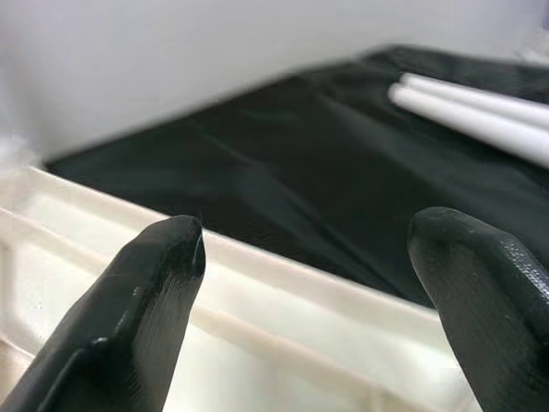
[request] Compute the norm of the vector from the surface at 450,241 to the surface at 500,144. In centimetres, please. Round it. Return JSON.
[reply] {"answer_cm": 39}
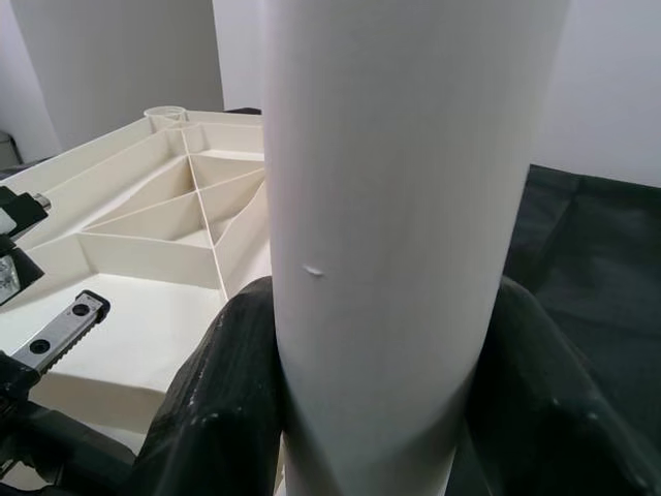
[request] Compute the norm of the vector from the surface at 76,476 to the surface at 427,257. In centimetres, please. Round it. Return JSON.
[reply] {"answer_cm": 16}
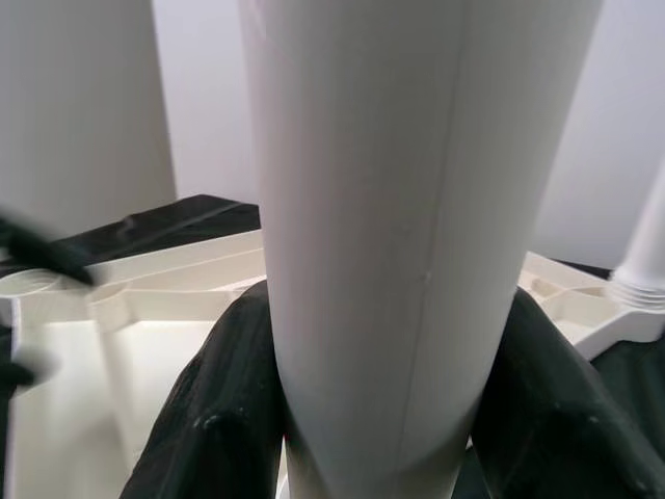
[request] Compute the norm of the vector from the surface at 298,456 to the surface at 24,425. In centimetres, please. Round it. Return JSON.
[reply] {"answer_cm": 28}
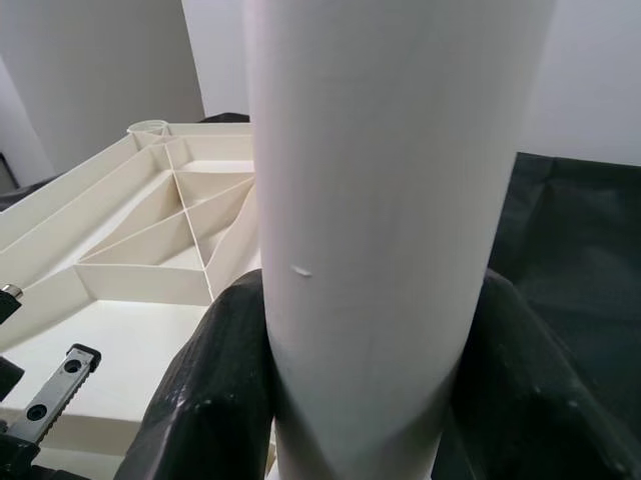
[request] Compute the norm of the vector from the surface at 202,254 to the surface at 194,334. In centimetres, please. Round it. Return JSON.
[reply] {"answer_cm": 31}
